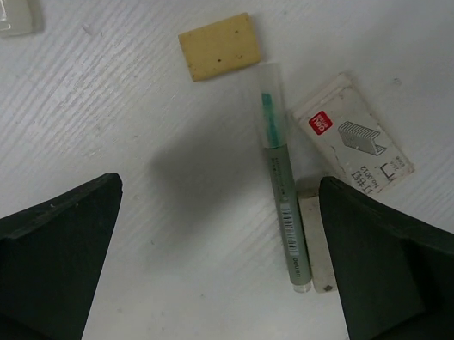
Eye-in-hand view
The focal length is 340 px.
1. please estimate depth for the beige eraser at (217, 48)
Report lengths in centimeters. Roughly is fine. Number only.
15
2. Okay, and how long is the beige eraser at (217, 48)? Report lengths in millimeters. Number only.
32
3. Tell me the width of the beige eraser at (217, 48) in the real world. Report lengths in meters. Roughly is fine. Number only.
0.02
